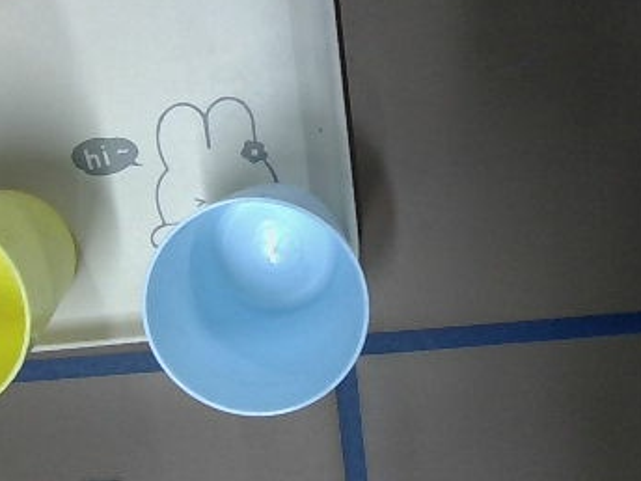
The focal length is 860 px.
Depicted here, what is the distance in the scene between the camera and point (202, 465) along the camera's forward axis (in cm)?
39.0

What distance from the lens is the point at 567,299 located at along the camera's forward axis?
0.367 meters

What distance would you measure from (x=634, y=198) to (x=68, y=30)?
242 millimetres

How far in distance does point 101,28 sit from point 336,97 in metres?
0.099

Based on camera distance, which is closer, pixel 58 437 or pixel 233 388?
pixel 233 388

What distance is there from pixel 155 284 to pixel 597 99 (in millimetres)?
190

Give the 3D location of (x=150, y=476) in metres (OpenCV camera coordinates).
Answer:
(-0.076, 0.105, 0.393)

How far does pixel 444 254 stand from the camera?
1.194 feet

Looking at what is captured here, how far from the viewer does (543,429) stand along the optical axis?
1.254 ft

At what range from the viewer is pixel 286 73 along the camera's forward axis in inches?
13.61

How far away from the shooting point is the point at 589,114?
347 mm

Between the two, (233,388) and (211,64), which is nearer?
(233,388)

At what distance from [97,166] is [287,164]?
79 mm

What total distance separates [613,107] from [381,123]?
9.5cm

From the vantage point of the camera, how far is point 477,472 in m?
0.388

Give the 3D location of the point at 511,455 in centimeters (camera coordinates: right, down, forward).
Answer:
(8.4, 9.5, 38.6)

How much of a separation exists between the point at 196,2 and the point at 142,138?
0.060 m

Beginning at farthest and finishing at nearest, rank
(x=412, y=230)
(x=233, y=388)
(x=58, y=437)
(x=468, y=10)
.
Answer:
(x=58, y=437), (x=412, y=230), (x=468, y=10), (x=233, y=388)

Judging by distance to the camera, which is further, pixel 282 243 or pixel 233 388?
pixel 282 243

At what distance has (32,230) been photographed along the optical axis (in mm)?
324

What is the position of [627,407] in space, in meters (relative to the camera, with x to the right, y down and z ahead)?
(0.133, 0.072, 0.378)

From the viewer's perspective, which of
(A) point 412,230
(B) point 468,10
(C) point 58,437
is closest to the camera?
(B) point 468,10

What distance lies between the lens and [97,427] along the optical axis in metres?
0.388
